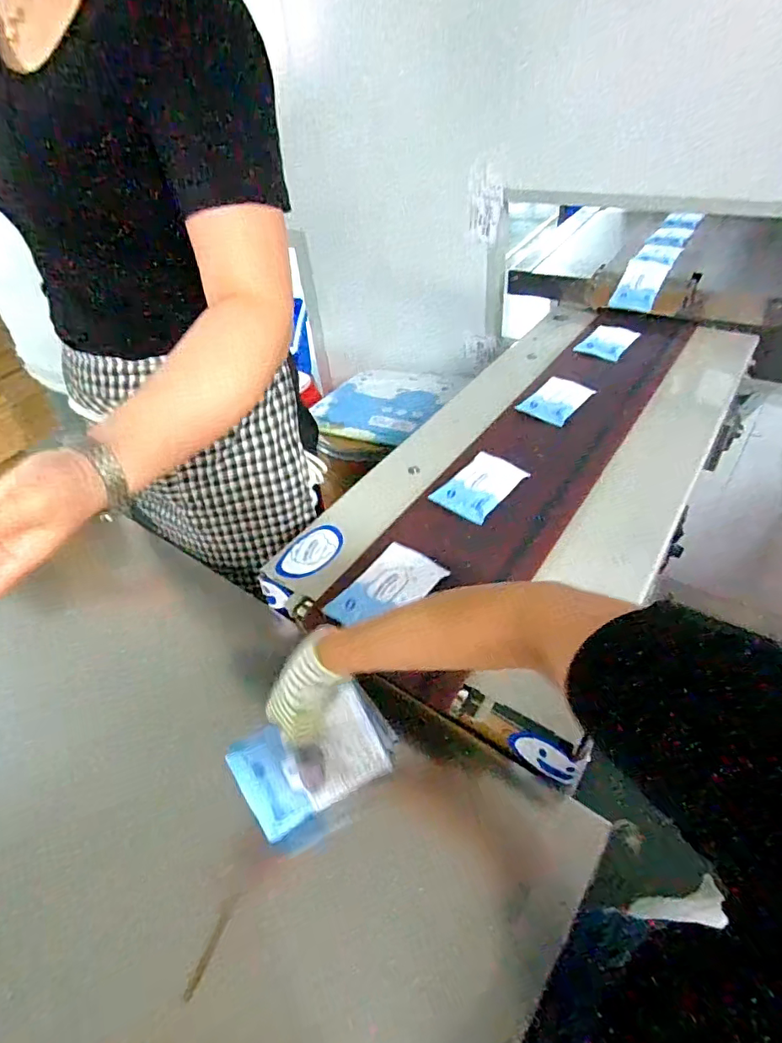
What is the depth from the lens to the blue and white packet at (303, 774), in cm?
50.9
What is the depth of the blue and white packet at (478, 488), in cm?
76.3
